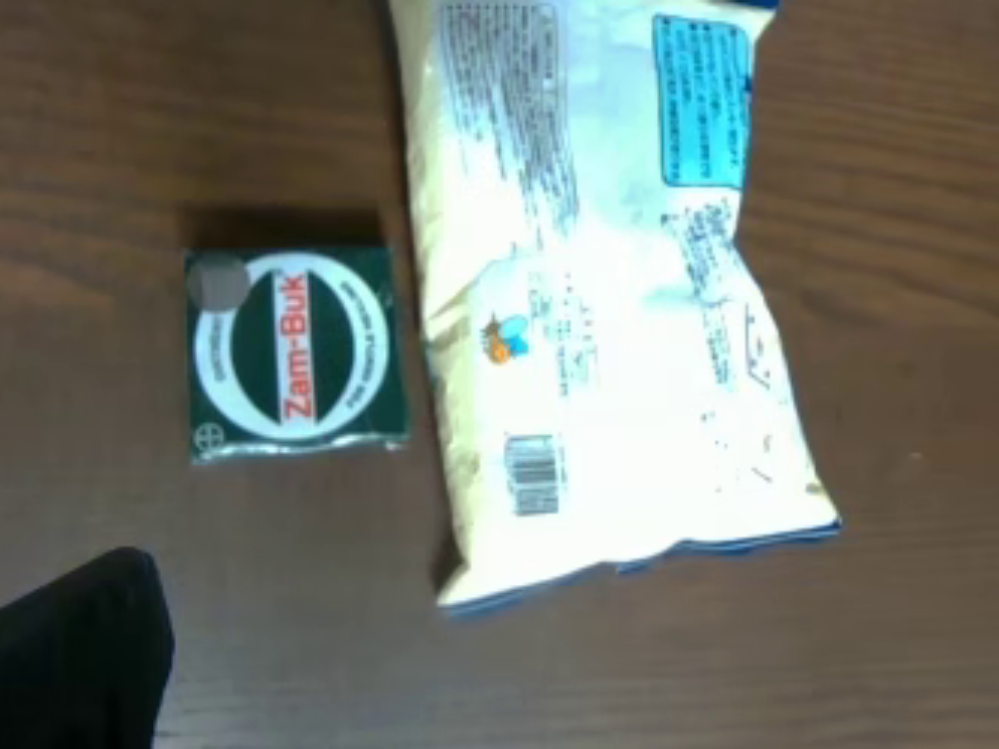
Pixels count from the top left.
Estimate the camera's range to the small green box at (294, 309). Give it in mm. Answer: 295
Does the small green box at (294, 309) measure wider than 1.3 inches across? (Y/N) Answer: Y
